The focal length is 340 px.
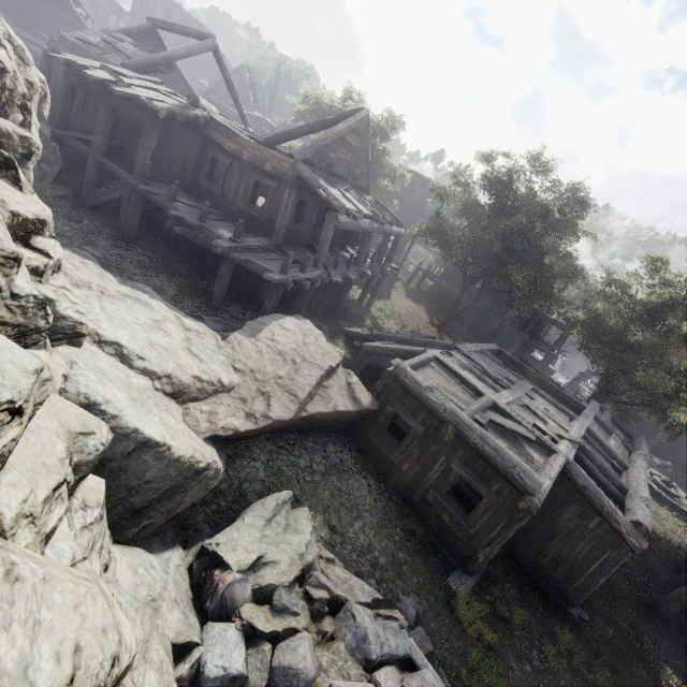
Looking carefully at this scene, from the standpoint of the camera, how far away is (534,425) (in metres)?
10.5

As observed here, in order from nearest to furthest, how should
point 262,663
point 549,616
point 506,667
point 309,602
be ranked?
point 262,663
point 309,602
point 506,667
point 549,616

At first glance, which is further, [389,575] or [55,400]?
[389,575]

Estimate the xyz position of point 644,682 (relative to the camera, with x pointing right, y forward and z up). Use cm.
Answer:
(757, 864, -852)

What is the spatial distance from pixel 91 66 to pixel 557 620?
22.8 m

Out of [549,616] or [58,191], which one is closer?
[549,616]

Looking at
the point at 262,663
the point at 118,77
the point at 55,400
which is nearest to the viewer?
the point at 55,400

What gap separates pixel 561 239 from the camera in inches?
778

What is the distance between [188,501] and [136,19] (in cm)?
6390

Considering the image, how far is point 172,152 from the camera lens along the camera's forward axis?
1462 centimetres

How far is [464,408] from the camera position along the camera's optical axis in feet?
31.0

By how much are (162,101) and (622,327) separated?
22.0 meters

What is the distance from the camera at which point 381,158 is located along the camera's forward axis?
1106 inches

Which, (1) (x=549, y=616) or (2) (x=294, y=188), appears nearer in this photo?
(1) (x=549, y=616)

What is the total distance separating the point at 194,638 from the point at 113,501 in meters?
2.01

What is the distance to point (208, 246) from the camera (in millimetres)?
12000

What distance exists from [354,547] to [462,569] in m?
2.95

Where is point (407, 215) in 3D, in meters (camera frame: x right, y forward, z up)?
(6.47, 34.81, 13.00)

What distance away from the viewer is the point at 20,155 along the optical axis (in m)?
6.17

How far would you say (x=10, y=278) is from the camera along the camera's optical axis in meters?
2.87

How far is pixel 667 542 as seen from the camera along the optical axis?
1557 centimetres

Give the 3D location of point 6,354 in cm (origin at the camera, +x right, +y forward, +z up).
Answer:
(-253, 258, -8)

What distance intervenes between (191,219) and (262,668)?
1209 centimetres
